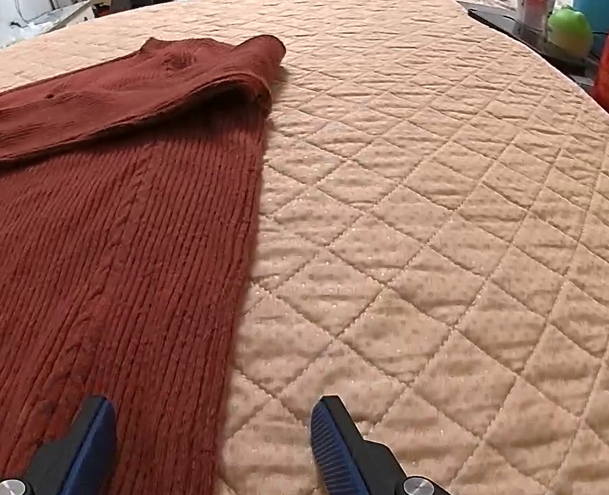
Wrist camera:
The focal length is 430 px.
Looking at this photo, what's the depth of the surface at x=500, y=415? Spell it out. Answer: twelve centimetres
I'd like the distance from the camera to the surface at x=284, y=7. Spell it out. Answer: forty-five centimetres
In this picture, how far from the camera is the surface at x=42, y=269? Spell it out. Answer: fifteen centimetres
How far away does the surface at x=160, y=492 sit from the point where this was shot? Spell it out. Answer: ten centimetres
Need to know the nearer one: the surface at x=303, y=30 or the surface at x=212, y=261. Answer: the surface at x=212, y=261
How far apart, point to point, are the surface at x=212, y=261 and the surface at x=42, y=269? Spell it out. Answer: eight centimetres
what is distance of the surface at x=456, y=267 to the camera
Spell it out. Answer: sixteen centimetres
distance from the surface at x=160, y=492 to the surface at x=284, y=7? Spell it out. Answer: fifty centimetres
